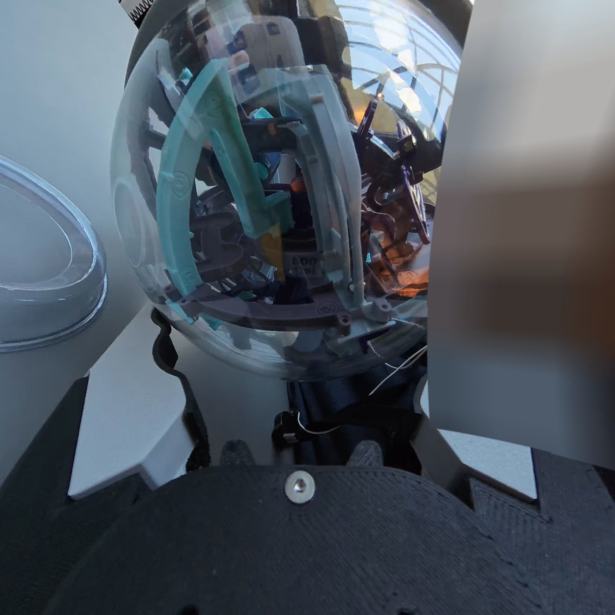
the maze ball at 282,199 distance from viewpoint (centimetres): 8
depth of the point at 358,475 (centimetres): 5
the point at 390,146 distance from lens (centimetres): 8
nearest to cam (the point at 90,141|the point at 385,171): point at 385,171
